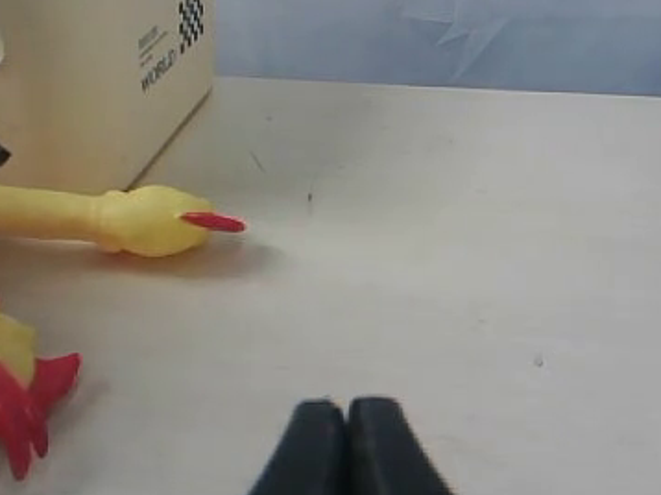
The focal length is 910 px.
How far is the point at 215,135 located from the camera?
0.62 metres

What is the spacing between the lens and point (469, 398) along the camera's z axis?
1.323 ft

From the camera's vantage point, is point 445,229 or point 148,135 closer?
point 445,229

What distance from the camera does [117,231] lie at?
48.4 cm

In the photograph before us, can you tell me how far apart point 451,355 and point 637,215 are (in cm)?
17.6

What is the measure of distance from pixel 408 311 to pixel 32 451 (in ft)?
0.61

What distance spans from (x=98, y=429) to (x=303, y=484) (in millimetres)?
317

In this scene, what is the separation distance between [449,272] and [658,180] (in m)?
0.17

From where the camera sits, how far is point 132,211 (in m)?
0.48

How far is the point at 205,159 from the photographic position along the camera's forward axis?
1.950 feet

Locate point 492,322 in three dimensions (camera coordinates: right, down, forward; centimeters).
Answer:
(8.0, 3.7, 44.8)

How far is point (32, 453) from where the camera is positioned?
0.38 m

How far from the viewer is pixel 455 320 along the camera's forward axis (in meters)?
0.45

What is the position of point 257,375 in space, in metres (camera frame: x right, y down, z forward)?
(-0.033, 0.059, 0.418)

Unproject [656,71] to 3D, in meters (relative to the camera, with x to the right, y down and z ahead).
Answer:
(0.279, -0.151, 0.774)

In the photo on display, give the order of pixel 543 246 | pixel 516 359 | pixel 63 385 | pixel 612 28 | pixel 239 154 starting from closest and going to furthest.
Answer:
pixel 63 385, pixel 516 359, pixel 543 246, pixel 239 154, pixel 612 28

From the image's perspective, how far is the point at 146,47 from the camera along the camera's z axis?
540mm

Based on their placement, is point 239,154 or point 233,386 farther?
point 239,154

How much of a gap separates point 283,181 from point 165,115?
3.59 inches

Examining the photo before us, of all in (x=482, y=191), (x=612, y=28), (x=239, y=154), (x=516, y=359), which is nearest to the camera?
(x=516, y=359)

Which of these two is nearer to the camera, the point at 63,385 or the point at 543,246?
the point at 63,385

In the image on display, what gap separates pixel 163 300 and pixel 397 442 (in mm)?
376

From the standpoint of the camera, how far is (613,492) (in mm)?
359
